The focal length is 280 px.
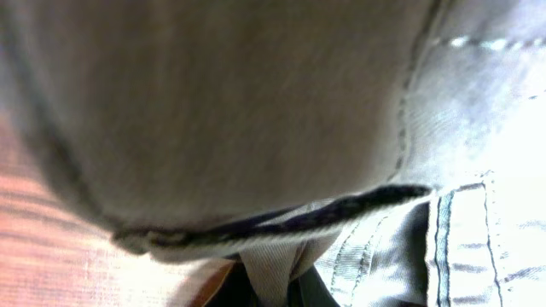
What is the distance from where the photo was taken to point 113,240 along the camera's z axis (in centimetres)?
9.0

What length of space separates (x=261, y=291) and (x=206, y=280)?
44mm

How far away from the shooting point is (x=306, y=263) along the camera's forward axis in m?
0.07

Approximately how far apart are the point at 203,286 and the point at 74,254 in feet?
0.14

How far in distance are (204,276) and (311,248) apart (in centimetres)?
4.9

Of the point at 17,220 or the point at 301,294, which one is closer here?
the point at 301,294

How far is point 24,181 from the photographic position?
78mm

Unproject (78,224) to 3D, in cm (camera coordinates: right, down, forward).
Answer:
(-6.2, 2.2, 8.6)

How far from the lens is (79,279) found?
9.4cm

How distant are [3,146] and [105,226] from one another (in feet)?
0.11

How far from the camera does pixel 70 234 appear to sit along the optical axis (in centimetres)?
8.7

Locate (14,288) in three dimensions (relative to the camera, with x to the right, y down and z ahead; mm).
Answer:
(-86, 45, 92)

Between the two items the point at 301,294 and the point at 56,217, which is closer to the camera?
the point at 301,294

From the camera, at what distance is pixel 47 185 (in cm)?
7.9

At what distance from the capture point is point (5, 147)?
7.4 cm

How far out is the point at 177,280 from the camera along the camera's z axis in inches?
3.93

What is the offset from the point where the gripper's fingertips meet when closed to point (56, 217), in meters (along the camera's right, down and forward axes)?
(-0.066, -0.014, -0.011)

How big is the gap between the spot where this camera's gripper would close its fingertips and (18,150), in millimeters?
79

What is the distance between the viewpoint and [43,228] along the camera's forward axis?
8.5 cm

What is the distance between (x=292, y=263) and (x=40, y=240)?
80 millimetres

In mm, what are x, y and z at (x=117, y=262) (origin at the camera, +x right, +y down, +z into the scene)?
(-53, 37, 93)

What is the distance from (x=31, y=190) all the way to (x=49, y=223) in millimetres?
12
